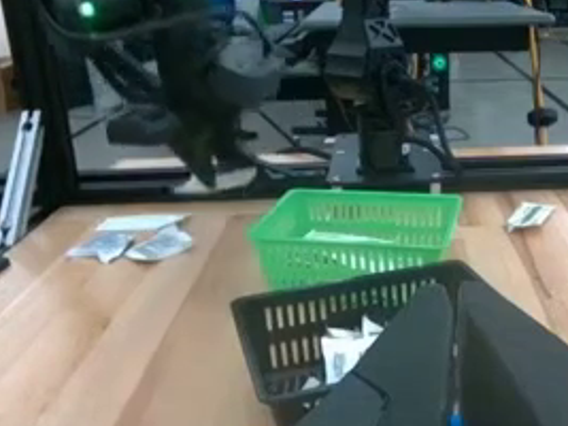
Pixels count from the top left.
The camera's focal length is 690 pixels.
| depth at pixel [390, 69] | 711 millimeters |
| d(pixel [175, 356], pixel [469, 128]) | 2480 millimeters |
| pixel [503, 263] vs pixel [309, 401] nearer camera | pixel [309, 401] |
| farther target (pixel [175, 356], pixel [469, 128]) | pixel [469, 128] |
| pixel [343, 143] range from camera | 852 millimeters |
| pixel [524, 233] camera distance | 622 millimeters |
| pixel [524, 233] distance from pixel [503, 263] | 72 millimeters |
